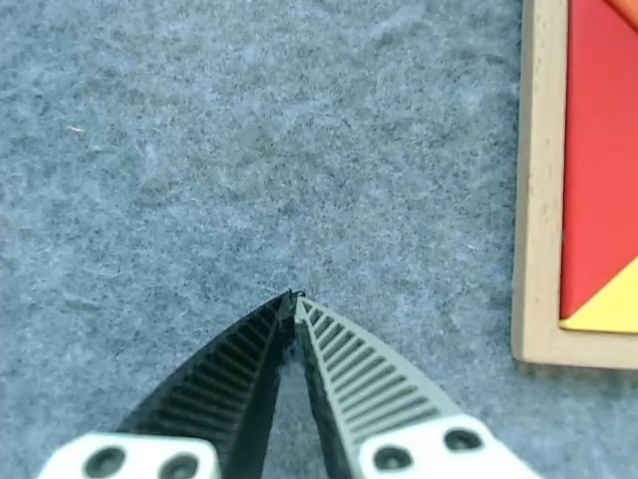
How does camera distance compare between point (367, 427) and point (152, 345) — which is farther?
point (152, 345)

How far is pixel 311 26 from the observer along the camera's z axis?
0.453ft

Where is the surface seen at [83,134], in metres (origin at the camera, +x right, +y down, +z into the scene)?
(-0.072, -0.032, 0.140)

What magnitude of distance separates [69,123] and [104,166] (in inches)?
0.70

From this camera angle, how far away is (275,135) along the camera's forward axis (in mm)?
137

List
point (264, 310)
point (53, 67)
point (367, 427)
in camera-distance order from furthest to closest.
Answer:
1. point (53, 67)
2. point (264, 310)
3. point (367, 427)

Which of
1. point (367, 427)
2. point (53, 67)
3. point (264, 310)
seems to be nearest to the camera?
point (367, 427)

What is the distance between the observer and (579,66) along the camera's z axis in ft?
0.405

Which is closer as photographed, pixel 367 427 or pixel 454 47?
pixel 367 427

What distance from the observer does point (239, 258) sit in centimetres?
13.5

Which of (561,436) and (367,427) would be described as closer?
(367,427)

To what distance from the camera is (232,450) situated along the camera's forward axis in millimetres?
78

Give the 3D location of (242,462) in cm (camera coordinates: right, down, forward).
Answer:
(-1.4, 4.1, 8.4)

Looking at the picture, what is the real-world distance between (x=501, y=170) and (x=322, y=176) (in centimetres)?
5.3

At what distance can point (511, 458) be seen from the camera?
71 millimetres

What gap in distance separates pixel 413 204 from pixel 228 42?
0.075 meters

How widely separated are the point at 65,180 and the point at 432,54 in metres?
0.118

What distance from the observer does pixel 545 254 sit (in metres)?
0.122

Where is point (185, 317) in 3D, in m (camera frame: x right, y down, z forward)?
(-0.039, 0.023, 0.135)

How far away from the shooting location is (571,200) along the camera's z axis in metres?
0.122

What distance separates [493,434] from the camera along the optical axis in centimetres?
12.7

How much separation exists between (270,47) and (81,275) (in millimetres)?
90

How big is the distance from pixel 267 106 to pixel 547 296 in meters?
0.096
